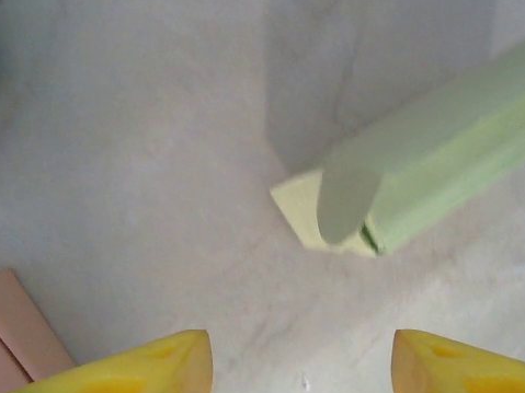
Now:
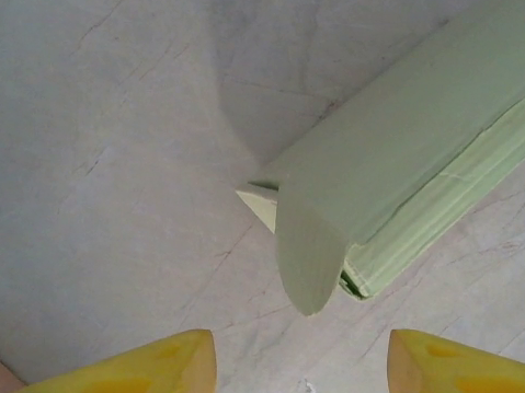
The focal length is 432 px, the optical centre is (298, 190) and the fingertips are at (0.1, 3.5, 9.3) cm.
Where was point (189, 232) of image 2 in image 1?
[223, 222]
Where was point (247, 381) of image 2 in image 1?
[250, 368]
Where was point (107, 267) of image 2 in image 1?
[148, 241]
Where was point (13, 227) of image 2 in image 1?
[75, 193]
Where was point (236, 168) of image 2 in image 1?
[271, 173]
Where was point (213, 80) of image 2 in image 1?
[263, 100]
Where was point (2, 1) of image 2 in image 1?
[111, 13]
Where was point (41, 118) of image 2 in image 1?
[120, 107]
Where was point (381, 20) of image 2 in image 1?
[403, 74]
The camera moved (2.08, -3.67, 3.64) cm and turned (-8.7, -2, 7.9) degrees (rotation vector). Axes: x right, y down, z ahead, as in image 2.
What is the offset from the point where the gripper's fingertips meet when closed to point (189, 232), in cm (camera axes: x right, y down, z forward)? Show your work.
Match in image 1: (223, 222)
Lens distortion: small
Corrected for the turn = (223, 222) rotated by (8.7, 2, -7.9) degrees = (239, 165)
Shift in y = 165 - 232 = -67 px
Pixels from centre = 165 - 190 = -25 px
Depth = (focal length * move down - pixels from centre * move ahead) / shift = (432 * (-3.67) - (-25) * 3.64) / (-67) = (-1585.44 - (-91)) / (-67) = -1494.44 / (-67) = 22.3 cm
Right of the camera = (x - centre x) * depth / focal length = (189 - 298) * 22.3 / 432 = -5.6 cm
Down from the camera = (y - centre y) * depth / focal length = (232 - 190) * 22.3 / 432 = 2.2 cm
From the fingertips = (right, down, depth) - fingertips = (-5.6, 2.2, 22.3) - (0.1, 3.5, 9.3) = (-5.7, -1.3, 13.0) cm
Would closing now pinch that exact spot? no
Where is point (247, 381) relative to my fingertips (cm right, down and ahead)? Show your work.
Match in image 1: (250, 368)
Lens distortion: small
Corrected for the turn = (250, 368) rotated by (8.7, 2, -7.9) degrees = (286, 299)
Shift in y = 299 - 381 = -82 px
Pixels from centre = 299 - 190 = 109 px
Depth = (focal length * move down - pixels from centre * move ahead) / shift = (432 * (-3.67) - 109 * 3.64) / (-82) = (-1585.44 - 396.76) / (-82) = -1982.2 / (-82) = 24.2 cm
Right of the camera = (x - centre x) * depth / focal length = (247 - 298) * 24.2 / 432 = -2.9 cm
Down from the camera = (y - centre y) * depth / focal length = (381 - 190) * 24.2 / 432 = 10.7 cm
From the fingertips = (right, down, depth) - fingertips = (-2.9, 10.7, 24.2) - (0.1, 3.5, 9.3) = (-3.0, 7.2, 14.9) cm
Would closing now pinch that exact spot? no
